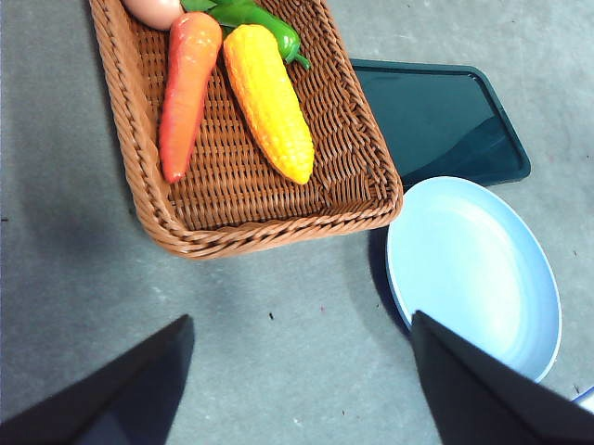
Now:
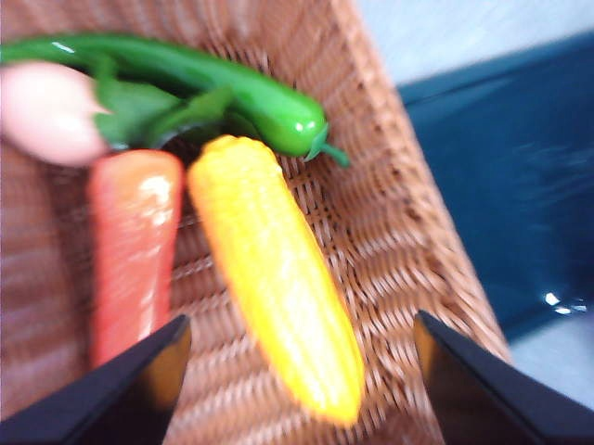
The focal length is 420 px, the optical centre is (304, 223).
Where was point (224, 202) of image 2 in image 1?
[248, 49]
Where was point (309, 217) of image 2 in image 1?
hidden
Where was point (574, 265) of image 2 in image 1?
[429, 172]
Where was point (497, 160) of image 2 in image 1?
[387, 110]
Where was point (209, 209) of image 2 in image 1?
[237, 53]
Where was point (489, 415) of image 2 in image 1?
on the gripper
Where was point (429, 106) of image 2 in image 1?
hidden
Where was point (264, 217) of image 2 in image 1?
[271, 59]
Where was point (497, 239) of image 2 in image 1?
hidden
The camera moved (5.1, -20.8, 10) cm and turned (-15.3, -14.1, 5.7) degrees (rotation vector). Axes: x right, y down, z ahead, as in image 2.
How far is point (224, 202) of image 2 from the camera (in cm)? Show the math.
Match in image 1: (248, 49)
Lens distortion: small
With the camera's turn undone = (248, 49) rotated by (15.3, 14.1, -5.7) degrees = (326, -98)
Parallax in y = -98 − 202 = -300 px
Pixels from centre = -98 − 223 = -321 px
Depth = (focal length × move down − pixels from centre × move ahead) ÷ parallax = (420 × (-20.8) − (-321) × 10) ÷ (-300) = (-8736 − (-3210)) ÷ (-300) = -5526 ÷ (-300) = 18.4 cm
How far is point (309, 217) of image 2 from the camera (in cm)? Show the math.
Match in image 1: hidden, so can't triangulate
Depth ≈ 23.5 cm
